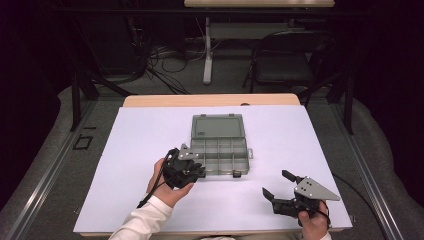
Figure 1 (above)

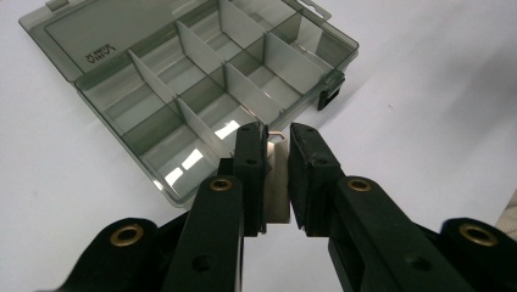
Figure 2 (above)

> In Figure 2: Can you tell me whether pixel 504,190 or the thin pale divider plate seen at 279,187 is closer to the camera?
the thin pale divider plate seen at 279,187
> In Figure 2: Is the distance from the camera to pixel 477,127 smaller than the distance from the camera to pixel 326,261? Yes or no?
no
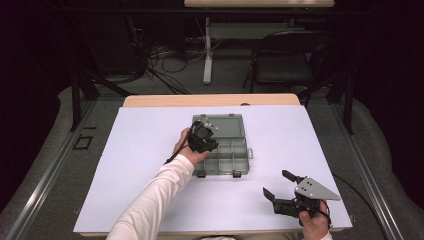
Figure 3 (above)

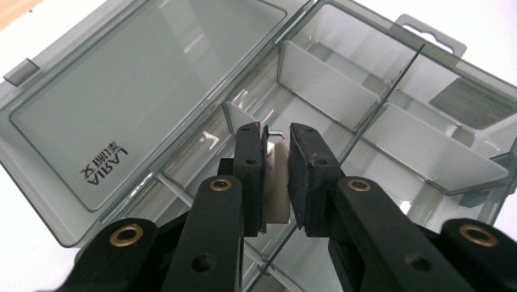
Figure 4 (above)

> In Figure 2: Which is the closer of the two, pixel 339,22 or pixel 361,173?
pixel 361,173
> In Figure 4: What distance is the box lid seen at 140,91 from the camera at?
18 cm
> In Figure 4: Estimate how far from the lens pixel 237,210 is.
6 cm
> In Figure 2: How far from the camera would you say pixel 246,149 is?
8 cm
